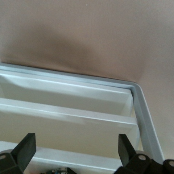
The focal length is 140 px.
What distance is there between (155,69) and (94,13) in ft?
0.45

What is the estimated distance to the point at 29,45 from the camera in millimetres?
238

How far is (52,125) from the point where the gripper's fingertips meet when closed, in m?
0.07

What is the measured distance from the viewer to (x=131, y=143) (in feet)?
0.67

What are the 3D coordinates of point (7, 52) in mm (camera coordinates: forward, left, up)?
(251, 143, 62)

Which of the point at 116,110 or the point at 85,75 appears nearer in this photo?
the point at 85,75

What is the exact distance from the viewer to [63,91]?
0.27m

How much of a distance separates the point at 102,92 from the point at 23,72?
0.15m

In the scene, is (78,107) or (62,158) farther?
(78,107)

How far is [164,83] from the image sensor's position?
0.840 ft

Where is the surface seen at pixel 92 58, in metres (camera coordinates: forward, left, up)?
(0.241, -0.010, 0.048)

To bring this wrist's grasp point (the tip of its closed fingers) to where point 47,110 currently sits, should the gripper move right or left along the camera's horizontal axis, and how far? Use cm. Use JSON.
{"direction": "left", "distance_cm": 4.5}

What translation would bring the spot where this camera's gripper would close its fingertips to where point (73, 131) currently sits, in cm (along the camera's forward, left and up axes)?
(6.1, 1.1, -0.9)

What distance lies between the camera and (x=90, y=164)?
0.15 meters

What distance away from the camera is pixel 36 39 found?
0.23 metres

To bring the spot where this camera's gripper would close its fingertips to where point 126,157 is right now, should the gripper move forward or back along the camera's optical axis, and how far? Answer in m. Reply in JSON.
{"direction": "back", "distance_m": 0.041}

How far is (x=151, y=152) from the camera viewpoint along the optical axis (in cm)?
16.1

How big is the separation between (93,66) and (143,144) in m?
0.14

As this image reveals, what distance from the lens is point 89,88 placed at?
10.10 inches

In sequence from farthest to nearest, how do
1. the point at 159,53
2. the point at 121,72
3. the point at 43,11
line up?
1. the point at 121,72
2. the point at 159,53
3. the point at 43,11

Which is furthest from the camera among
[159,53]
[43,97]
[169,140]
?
[169,140]

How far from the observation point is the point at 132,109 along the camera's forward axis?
238 millimetres

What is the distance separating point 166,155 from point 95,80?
348 millimetres

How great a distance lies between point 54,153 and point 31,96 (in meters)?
0.15

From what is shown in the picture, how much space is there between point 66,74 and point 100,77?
0.06 metres

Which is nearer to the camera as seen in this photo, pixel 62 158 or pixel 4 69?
pixel 62 158

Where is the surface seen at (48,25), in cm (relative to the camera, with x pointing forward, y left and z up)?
(21.3, 5.9, 9.3)
